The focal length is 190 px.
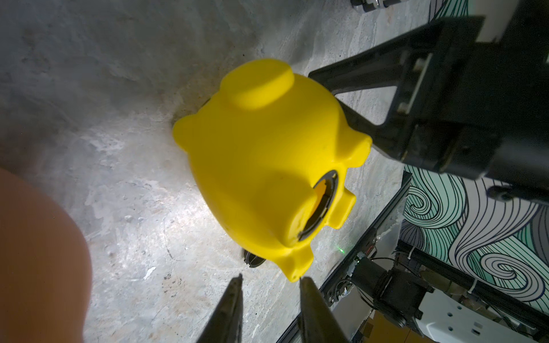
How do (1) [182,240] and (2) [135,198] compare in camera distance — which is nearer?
(2) [135,198]

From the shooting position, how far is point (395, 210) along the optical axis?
54.8 centimetres

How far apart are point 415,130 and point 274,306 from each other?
30.8 cm

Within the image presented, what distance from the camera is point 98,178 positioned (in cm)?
12.3

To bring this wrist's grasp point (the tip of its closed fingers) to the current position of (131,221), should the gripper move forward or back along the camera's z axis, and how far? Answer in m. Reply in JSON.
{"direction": "forward", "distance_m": 0.047}

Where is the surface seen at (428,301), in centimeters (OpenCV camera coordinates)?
(27.7, 20.7, 33.6)

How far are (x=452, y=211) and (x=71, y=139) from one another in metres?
0.773

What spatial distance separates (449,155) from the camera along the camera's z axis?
8.6 cm

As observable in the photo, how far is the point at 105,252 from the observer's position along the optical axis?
0.137 metres

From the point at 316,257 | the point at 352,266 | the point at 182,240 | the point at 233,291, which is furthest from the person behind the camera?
the point at 352,266

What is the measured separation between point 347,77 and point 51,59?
0.170m

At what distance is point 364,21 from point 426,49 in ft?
0.616

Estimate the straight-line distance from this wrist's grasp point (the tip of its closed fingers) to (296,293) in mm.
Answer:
286

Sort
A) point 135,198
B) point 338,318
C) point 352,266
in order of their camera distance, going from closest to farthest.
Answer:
point 135,198, point 352,266, point 338,318

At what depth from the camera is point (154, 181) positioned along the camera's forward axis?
0.144 meters

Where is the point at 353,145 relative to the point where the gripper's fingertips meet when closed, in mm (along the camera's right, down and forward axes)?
(42, -65, 4)

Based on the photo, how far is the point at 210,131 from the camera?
99mm

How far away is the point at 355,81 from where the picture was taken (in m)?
0.133

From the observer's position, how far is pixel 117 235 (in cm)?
13.9

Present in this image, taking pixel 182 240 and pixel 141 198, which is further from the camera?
pixel 182 240

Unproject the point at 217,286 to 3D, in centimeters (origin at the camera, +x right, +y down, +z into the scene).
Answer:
(-6.0, 11.7, 21.5)

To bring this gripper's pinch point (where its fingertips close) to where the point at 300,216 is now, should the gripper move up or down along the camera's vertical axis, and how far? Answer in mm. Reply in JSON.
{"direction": "up", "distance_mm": 33}

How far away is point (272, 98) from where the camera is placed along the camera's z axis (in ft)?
0.303

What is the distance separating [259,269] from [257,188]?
19.9cm

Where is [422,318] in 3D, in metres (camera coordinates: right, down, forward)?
(0.255, 0.224, 0.320)

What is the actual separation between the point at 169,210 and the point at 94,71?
97mm

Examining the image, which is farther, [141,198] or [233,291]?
[141,198]
